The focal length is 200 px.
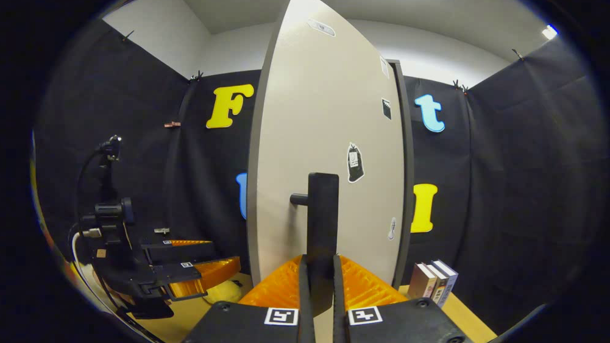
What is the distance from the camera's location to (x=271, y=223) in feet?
0.430

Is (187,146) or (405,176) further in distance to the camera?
(187,146)

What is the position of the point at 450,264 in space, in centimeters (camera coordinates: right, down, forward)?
(80.3, 61.1, 75.7)

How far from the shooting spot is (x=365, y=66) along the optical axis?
271 millimetres

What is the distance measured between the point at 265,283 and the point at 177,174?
108.9 centimetres

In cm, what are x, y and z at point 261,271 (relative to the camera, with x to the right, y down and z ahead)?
(-3.1, 7.9, 11.8)

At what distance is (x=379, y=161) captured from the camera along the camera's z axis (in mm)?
274

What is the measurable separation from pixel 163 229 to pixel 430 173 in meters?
1.447

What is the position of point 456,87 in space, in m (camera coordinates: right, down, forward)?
(0.939, -0.602, 0.844)

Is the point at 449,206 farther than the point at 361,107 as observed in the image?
Yes

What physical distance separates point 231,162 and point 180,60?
54.96 inches

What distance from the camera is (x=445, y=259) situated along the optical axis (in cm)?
76.8

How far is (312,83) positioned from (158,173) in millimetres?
1064

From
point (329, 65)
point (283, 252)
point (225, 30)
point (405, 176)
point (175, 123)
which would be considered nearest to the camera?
point (283, 252)

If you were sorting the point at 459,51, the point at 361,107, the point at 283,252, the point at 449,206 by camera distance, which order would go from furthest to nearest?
the point at 459,51
the point at 449,206
the point at 361,107
the point at 283,252

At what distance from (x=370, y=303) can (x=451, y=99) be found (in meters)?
1.264

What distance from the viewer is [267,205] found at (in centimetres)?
13.1

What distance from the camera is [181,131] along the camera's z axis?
3.196ft

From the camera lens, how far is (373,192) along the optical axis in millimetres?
254

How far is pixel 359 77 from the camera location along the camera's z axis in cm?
25.0

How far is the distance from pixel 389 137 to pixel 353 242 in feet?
0.695

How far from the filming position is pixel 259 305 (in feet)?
0.234

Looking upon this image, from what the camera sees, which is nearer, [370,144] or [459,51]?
[370,144]
